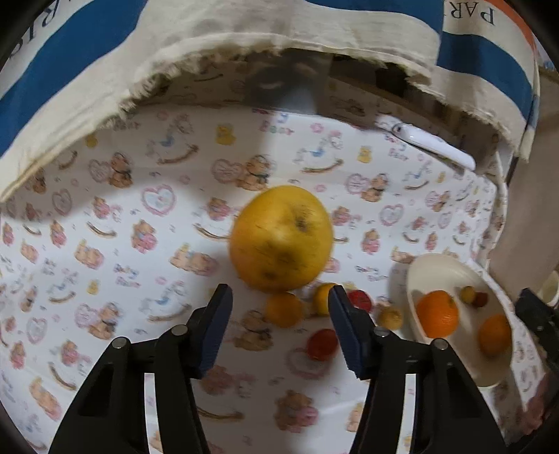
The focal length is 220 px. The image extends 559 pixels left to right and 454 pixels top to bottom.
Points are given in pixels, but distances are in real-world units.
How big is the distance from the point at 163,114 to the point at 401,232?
309mm

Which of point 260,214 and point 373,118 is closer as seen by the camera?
point 260,214

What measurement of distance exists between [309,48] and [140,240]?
23.2cm

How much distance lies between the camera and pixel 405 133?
192 millimetres

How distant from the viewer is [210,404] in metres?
0.100

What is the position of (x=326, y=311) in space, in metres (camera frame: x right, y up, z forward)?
(0.039, -0.071, 0.168)

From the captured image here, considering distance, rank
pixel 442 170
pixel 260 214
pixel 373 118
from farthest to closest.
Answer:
pixel 373 118
pixel 442 170
pixel 260 214

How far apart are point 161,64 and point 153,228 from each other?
180 mm

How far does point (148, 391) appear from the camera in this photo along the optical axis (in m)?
0.095

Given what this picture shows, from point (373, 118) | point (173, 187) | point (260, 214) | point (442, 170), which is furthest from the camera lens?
point (373, 118)

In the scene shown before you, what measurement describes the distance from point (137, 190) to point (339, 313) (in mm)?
198

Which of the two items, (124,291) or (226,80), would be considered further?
(226,80)

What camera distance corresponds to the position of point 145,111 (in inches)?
5.39

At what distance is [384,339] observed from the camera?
67 mm

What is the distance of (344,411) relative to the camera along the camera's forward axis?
4.14 inches

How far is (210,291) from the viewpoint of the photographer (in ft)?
0.589

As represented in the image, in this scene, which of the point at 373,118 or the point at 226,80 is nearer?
the point at 226,80

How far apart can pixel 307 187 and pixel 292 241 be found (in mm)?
83

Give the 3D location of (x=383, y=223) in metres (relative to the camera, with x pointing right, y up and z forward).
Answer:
(0.132, 0.005, 0.250)

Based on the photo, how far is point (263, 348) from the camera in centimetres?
14.5

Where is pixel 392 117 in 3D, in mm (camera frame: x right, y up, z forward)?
(179, 176, 277)

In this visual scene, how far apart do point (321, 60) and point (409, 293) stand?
0.233 m

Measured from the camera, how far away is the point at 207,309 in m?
0.088
